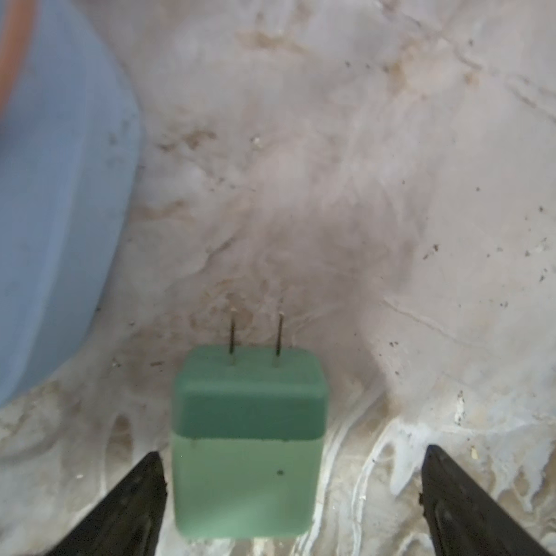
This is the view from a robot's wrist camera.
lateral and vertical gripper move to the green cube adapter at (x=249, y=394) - 1.0 centimeters to the left, 2.9 centimeters up
